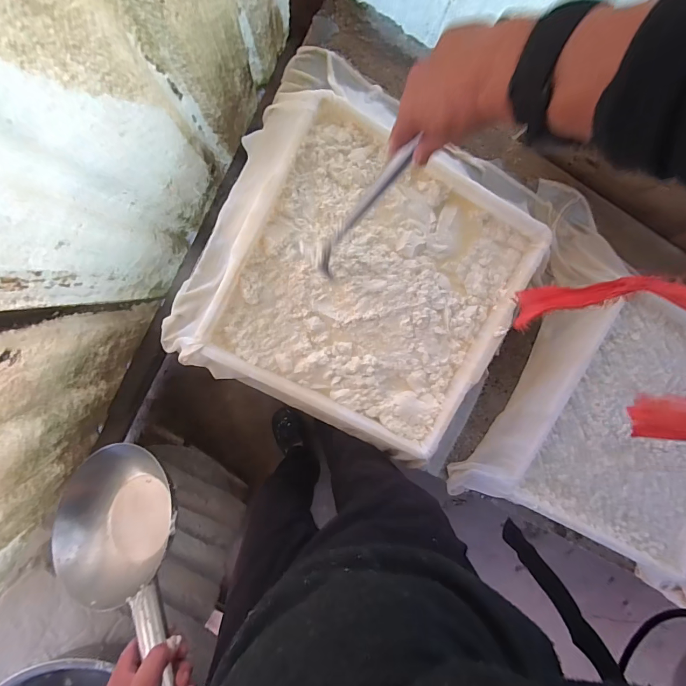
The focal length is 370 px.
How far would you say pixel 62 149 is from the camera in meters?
0.458

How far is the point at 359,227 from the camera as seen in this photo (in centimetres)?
67.7

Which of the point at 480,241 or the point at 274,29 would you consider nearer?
the point at 480,241

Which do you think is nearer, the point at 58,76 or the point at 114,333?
the point at 58,76

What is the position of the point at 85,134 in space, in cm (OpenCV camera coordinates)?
(-33.1, -26.9, 48.2)

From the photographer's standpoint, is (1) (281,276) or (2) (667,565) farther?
(2) (667,565)

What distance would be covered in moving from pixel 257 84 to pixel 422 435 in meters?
1.081

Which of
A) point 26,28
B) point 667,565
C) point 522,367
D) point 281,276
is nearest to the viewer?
point 26,28

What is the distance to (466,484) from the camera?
813 millimetres

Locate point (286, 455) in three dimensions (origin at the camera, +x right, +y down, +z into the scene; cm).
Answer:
(-18.0, 35.8, 118.7)

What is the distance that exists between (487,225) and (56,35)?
668 millimetres

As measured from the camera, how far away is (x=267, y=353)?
68.3 centimetres

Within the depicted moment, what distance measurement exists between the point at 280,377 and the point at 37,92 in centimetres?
48.3

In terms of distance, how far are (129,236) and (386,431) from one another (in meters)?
0.608

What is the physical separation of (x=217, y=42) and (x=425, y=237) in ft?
1.796

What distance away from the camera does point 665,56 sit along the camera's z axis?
0.524 ft

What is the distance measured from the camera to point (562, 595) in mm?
394

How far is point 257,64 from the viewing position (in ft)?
3.346

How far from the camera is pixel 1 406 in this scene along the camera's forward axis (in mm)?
594

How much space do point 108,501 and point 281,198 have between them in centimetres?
55.5

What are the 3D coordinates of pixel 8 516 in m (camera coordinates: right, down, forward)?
(-0.741, 0.383, 0.829)

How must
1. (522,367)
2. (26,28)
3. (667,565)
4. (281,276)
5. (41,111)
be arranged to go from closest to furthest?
1. (26,28)
2. (41,111)
3. (281,276)
4. (522,367)
5. (667,565)

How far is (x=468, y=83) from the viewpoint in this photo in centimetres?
26.2
